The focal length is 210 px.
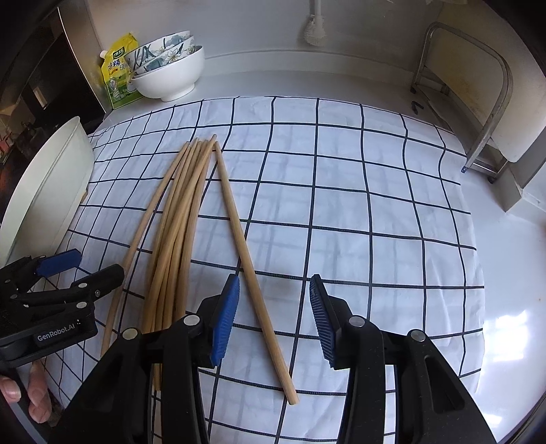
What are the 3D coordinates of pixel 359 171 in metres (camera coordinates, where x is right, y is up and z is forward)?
(0.079, 0.056, 0.176)

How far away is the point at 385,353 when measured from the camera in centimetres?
6.3

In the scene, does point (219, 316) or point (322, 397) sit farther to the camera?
point (322, 397)

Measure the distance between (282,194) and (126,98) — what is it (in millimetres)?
467

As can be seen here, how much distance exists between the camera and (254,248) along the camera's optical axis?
152 mm

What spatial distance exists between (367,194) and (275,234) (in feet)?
0.280

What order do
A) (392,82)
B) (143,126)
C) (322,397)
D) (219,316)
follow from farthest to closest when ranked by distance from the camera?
(392,82) > (143,126) > (322,397) > (219,316)

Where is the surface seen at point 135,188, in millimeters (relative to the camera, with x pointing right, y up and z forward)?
(-152, 49, 191)

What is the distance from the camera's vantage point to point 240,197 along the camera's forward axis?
0.569 ft

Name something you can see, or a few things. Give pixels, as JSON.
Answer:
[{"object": "white plastic tub", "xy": [44, 191]}]

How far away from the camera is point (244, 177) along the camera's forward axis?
0.600 feet

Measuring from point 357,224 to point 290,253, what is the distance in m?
0.057

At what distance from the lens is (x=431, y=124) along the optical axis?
0.166m

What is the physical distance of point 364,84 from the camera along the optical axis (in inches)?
10.60

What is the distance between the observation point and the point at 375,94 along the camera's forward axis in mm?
254

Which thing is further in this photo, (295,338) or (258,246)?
(258,246)

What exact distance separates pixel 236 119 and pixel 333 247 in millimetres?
174

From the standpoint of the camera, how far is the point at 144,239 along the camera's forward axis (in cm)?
16.3
